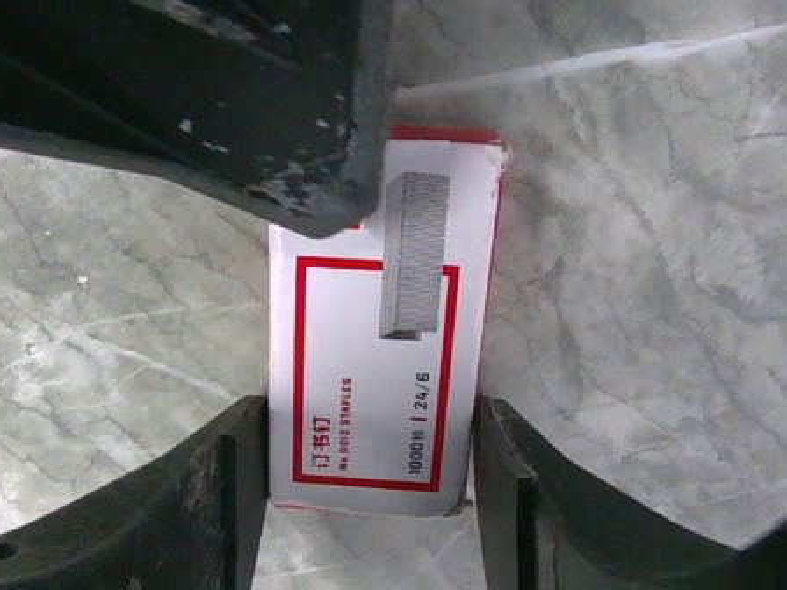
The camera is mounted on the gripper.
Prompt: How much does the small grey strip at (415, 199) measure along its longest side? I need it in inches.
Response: 1.1in

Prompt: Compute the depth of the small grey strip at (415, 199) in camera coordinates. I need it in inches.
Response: 4.8in

